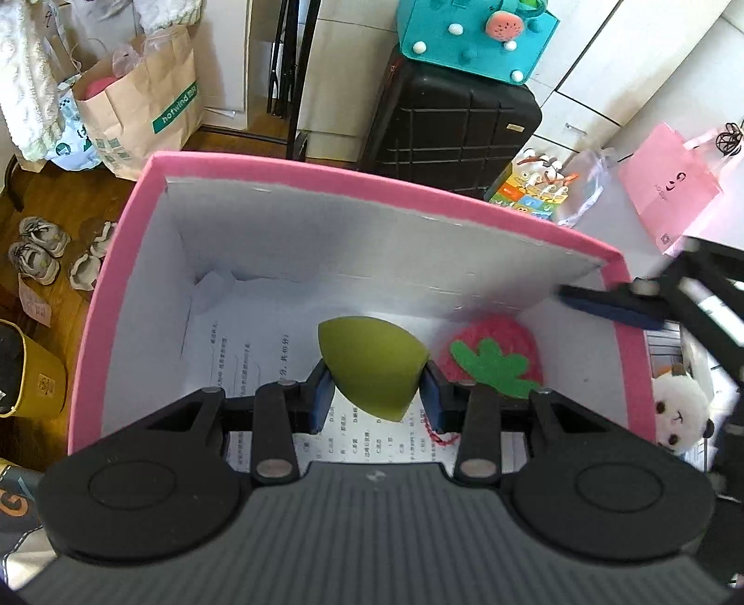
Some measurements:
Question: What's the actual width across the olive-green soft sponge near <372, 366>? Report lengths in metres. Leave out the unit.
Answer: 0.046

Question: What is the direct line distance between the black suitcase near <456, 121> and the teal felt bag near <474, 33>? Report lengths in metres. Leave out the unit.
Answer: 0.207

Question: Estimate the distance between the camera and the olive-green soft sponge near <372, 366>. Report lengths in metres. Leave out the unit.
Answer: 0.134

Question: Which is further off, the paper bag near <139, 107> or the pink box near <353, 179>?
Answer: paper bag

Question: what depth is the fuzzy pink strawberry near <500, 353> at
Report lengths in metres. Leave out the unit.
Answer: 0.183

